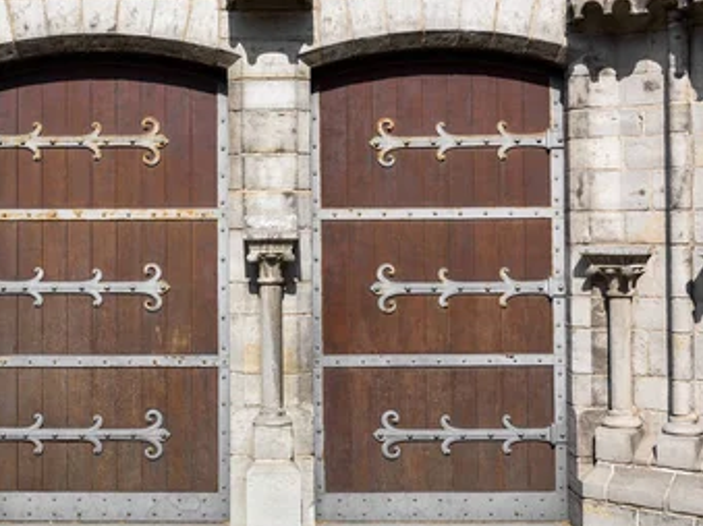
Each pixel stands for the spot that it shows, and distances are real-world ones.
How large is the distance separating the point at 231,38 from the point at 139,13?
1.70ft

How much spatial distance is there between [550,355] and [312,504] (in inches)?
62.1

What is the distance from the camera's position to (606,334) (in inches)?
215

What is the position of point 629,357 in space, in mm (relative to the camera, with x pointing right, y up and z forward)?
(1486, -501, 5360)

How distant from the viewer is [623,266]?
525 cm

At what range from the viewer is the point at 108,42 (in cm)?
523

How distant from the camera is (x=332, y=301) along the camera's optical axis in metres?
5.55

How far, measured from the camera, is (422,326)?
5.56m

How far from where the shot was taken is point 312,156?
5.49 meters

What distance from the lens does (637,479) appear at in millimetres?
5286

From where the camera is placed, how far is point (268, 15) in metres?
5.23

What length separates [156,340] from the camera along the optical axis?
548cm

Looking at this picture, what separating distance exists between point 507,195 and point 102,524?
2947mm

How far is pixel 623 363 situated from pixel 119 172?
2.96m

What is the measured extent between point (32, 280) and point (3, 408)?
754mm

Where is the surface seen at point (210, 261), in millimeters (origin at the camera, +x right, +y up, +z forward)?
(-804, 6, 5499)

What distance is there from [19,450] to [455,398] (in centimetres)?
249

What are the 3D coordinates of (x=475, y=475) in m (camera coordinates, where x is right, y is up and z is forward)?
(0.70, -1.20, 5.64)
